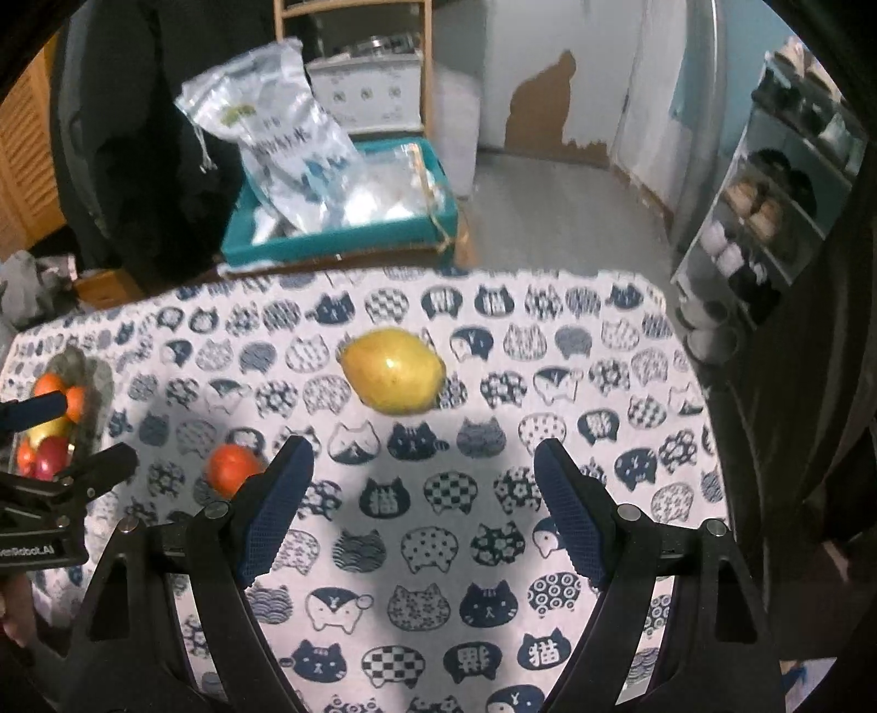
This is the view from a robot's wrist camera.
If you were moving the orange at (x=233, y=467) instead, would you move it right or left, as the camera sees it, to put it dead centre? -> Right
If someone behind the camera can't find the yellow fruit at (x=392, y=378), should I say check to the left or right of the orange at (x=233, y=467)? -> Right
